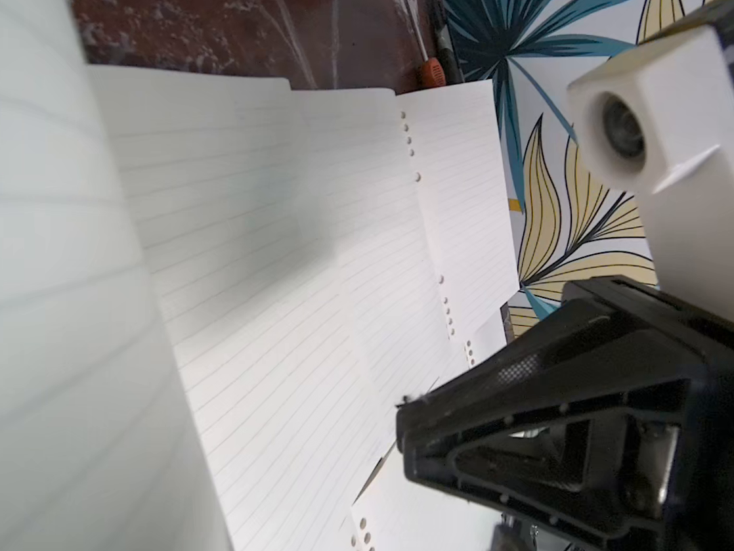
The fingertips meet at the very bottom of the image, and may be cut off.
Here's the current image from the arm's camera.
Input: Determine whether the page seen at (450, 116) is within 70 centimetres of the end-effector fingertips. Return a boolean.
Output: True
